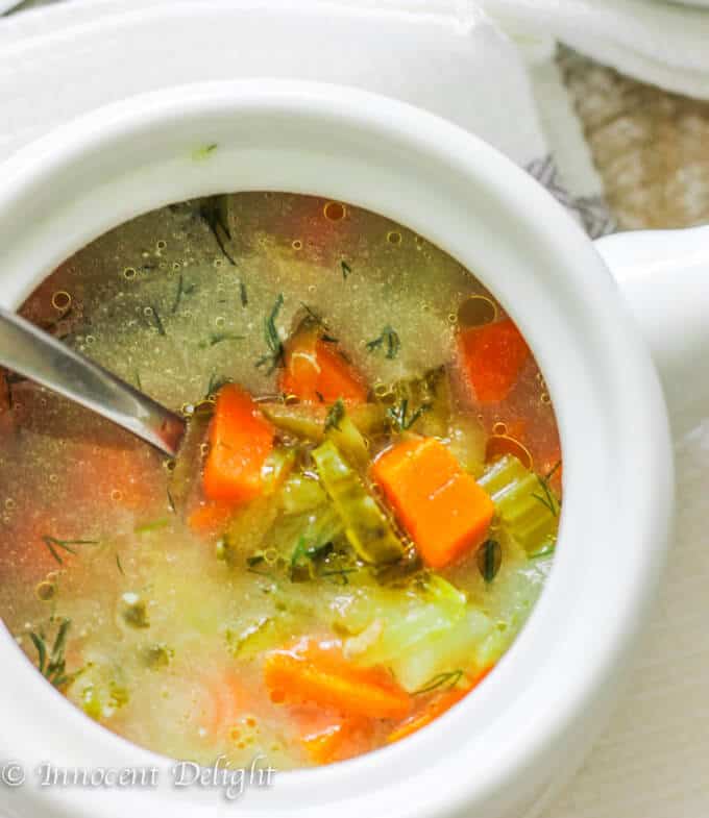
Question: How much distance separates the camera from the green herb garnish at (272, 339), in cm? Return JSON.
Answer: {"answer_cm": 32}

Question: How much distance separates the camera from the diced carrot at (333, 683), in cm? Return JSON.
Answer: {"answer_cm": 31}

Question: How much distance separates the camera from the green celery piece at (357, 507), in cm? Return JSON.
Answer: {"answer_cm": 31}

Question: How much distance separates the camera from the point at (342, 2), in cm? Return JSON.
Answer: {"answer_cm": 37}

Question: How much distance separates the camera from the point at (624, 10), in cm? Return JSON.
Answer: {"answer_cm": 37}

